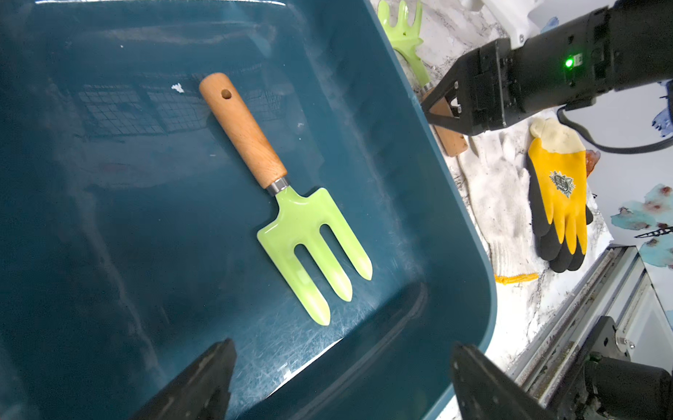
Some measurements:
The distance from the green fork at (278, 186) to the spot at pixel (61, 43) is 16.4 cm.
The actual distance between the spot at pixel (354, 214) and the spot at pixel (293, 372) is close to 13.0 cm.
The direct distance between the spot at pixel (425, 265) and the spot at pixel (148, 43) works out to 28.7 cm.
Between the spot at pixel (559, 313) and the spot at pixel (148, 43), the object deeper in the scene is the spot at pixel (559, 313).
